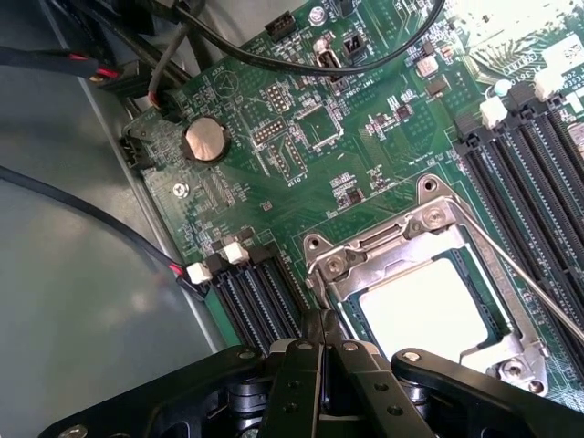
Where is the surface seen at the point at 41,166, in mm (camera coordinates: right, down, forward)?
(-91, -21, 129)

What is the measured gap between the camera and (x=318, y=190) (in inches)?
6.39

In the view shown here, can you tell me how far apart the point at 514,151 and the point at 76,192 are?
17.4 centimetres

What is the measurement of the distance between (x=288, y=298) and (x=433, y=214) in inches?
2.90

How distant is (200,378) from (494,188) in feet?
0.417

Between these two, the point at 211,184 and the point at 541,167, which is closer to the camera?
the point at 541,167

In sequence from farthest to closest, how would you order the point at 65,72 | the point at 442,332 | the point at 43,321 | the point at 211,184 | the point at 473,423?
the point at 211,184
the point at 442,332
the point at 65,72
the point at 43,321
the point at 473,423

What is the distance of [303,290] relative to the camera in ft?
0.544

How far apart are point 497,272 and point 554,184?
40 millimetres

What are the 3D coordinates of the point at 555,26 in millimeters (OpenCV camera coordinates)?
(102, -76, 138)

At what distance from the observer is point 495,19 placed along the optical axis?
0.465 ft

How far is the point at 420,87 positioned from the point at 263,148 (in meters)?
0.073

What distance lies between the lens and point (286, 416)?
71 mm

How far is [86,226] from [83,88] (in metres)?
0.080

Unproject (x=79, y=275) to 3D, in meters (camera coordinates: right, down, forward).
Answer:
(-0.073, 0.018, 0.124)

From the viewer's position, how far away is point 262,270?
0.167m

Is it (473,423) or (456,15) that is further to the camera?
(456,15)

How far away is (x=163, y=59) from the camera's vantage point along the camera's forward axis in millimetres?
143

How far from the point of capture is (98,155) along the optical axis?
0.162 metres

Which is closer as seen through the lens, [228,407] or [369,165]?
[228,407]

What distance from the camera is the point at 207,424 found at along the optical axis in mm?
90

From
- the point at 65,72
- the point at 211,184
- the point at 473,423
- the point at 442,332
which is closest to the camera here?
the point at 473,423

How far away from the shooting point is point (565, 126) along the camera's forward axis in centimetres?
13.9
